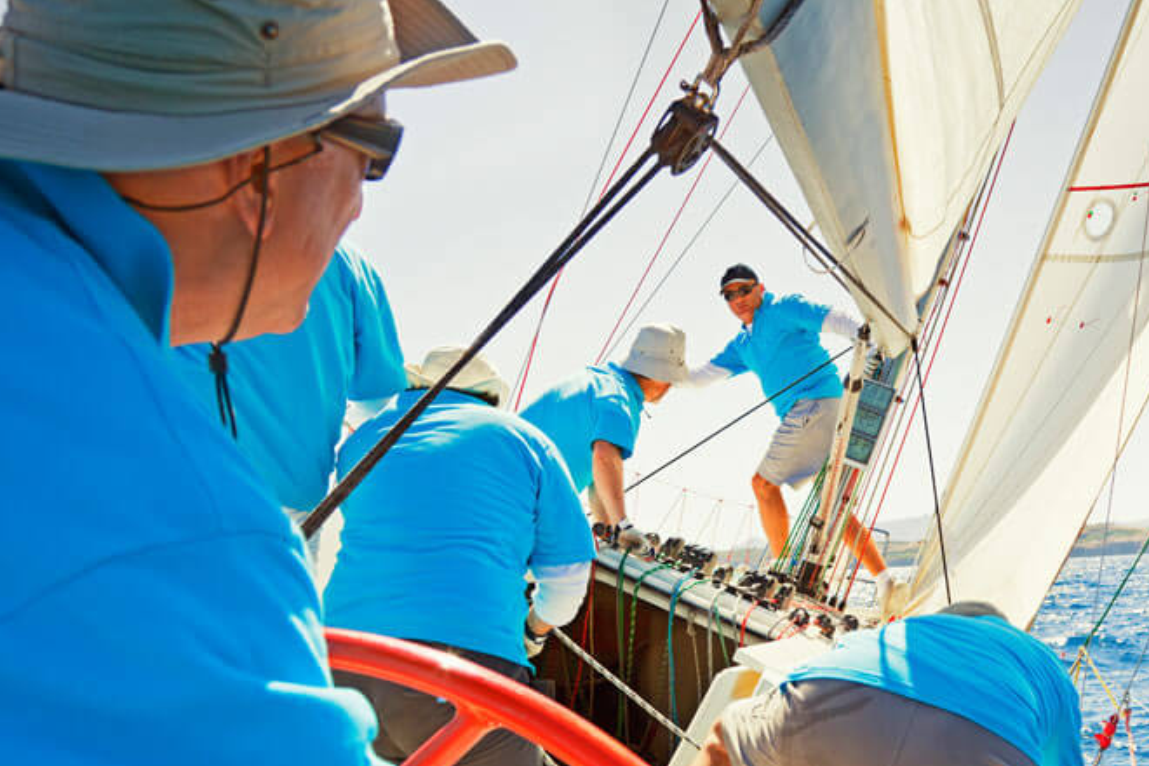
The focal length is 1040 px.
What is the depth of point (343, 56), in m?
0.646
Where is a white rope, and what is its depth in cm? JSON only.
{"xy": [700, 745], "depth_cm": 207.0}
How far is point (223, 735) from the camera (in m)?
0.507
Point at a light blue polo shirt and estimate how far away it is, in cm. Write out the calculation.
Pixel: (970, 681)
Edge pixels: (846, 636), (1078, 725)
Size in the image = sqrt((1078 - 846)^2 + (725 - 636)^2) = 248 px
True size ≈ 36.2 cm
Distance = focal length * true size / size in the image = 1040 * 36.2 / 248 = 151.8 cm
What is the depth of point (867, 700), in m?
1.460
